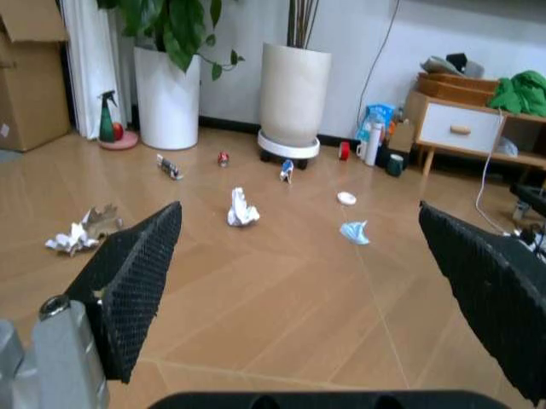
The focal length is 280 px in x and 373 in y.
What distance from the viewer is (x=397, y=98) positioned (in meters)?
2.02

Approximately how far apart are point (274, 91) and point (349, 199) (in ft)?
2.01

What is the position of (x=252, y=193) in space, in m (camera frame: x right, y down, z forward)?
(-0.089, -0.044, 1.349)

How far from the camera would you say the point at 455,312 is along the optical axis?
88.7 centimetres

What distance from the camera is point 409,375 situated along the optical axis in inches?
27.27

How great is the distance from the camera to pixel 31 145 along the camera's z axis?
4.478 ft

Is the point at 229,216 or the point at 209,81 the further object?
the point at 209,81

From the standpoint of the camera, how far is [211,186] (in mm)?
1343

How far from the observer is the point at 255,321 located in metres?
0.76

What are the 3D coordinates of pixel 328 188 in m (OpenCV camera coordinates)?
(0.315, -0.070, 1.504)

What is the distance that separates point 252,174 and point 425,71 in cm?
130.7

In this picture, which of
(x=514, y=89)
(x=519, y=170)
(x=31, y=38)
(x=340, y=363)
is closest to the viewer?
(x=340, y=363)

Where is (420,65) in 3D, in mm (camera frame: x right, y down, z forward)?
(1009, -714, 1846)

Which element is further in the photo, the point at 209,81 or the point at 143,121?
the point at 209,81

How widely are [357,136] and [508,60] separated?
3.664 feet

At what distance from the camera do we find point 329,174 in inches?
65.76

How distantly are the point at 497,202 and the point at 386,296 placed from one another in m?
1.30

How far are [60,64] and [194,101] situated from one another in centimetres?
72.5

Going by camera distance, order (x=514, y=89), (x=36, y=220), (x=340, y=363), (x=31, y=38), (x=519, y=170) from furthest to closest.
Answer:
1. (x=519, y=170)
2. (x=514, y=89)
3. (x=31, y=38)
4. (x=36, y=220)
5. (x=340, y=363)

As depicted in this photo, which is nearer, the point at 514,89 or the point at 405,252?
the point at 405,252

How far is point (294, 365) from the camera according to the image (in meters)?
0.67

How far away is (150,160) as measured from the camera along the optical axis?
1.48 meters

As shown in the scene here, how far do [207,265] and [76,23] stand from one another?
128.4cm
